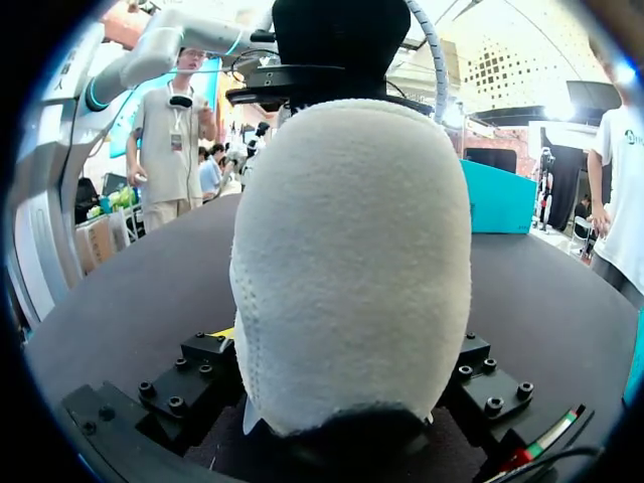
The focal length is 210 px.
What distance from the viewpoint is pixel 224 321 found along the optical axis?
0.144 m

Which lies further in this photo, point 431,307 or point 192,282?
point 192,282

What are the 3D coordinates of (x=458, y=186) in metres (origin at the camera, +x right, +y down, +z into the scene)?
(0.033, -0.016, 0.049)

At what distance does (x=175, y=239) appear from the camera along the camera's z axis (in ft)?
1.016

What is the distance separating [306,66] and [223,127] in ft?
16.466

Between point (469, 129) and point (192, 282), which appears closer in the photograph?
point (192, 282)

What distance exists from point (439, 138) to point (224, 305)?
0.189 m

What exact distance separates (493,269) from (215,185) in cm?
238.1

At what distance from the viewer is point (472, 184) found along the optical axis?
12.73 inches

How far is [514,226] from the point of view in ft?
1.213

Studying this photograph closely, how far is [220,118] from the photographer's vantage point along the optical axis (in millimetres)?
3506

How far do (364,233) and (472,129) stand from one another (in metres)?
6.837

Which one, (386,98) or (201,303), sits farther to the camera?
(201,303)

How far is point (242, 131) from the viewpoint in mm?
4185

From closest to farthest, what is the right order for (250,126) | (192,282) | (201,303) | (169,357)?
(169,357) → (201,303) → (192,282) → (250,126)

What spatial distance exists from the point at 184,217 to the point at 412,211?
0.598 meters

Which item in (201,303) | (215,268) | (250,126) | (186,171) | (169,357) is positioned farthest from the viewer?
(250,126)

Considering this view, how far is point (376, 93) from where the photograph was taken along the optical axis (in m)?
0.106

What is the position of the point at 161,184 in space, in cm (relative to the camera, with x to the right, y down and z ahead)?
(-81.0, -29.1, 69.8)

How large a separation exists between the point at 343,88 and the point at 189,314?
0.208 m

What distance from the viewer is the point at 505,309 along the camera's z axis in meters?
0.150

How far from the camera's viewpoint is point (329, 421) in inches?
1.49

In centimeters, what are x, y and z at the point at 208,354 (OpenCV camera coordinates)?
(-4.8, 4.0, 6.1)
